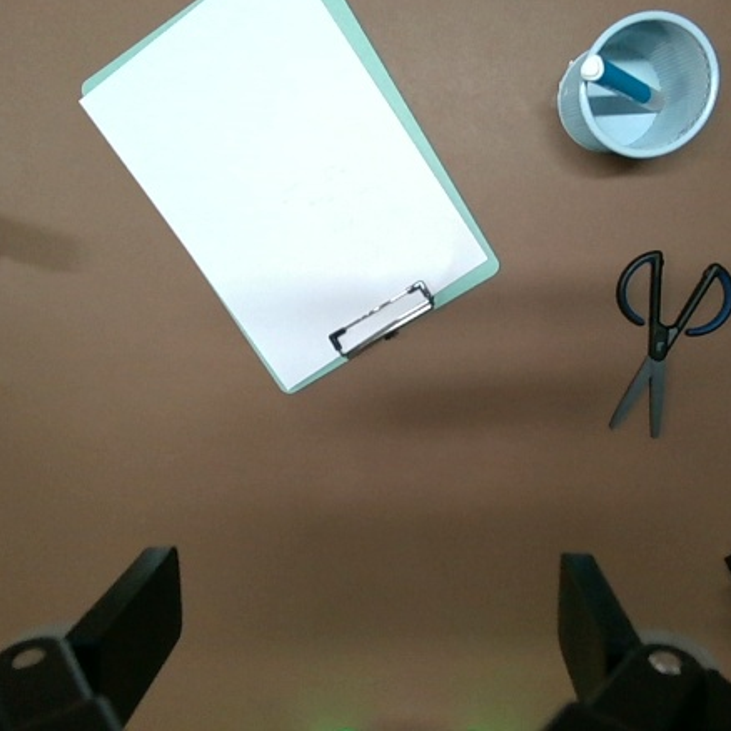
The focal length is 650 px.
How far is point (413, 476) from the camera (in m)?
0.59
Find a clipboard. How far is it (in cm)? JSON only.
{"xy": [259, 120], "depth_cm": 52.4}
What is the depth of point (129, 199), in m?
0.55
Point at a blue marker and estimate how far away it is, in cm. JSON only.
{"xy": [598, 70], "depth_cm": 41.0}
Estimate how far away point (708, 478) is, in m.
0.58
